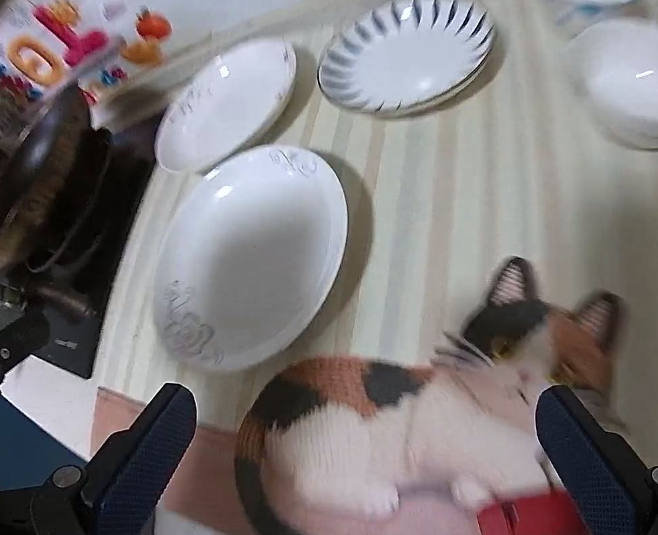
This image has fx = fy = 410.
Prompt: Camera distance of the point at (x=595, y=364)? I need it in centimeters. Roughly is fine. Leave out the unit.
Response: 22

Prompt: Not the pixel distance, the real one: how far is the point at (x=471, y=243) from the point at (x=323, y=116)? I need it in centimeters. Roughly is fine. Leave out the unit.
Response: 21

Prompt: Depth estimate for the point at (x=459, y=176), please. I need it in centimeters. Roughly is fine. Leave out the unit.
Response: 31

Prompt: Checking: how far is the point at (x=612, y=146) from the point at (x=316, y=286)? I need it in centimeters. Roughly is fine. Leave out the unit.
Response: 26

